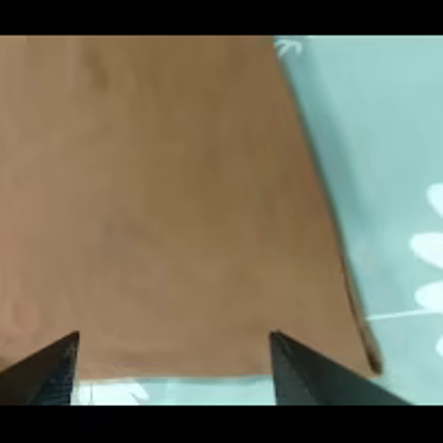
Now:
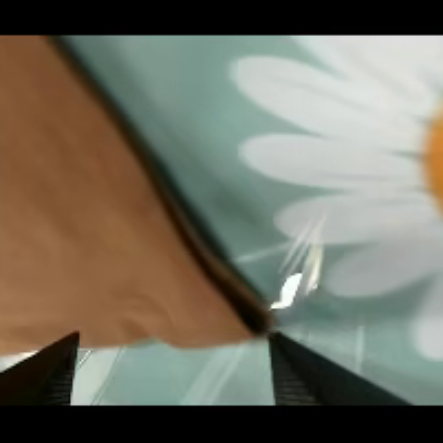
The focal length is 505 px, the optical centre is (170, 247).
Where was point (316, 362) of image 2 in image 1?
on the gripper
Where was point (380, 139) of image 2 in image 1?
out of view
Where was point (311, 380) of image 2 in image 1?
on the gripper
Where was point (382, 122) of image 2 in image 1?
out of view
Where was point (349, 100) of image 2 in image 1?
out of view
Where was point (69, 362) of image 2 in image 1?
on the gripper
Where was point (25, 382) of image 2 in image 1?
on the gripper
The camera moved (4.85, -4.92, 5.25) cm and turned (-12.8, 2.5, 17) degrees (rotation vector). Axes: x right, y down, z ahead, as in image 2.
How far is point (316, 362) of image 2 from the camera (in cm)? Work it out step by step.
In image 1: it moves with the camera, so can't triangulate
Estimated depth ~ 16.3 cm
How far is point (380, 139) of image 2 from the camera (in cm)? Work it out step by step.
In image 1: out of view, so can't triangulate
Estimated depth ~ 12.2 cm
